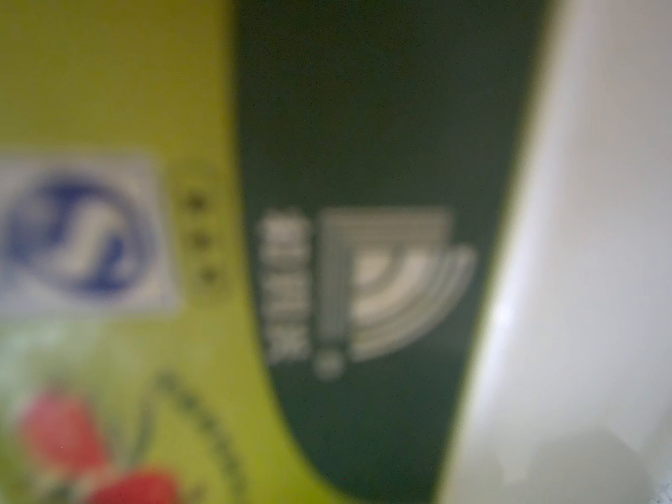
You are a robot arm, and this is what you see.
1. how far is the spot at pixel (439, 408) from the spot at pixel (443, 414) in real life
0.002 m.
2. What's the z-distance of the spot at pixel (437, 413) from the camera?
0.070 m.
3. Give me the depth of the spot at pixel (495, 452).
0.073 m.
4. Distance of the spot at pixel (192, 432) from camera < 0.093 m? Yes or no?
Yes.
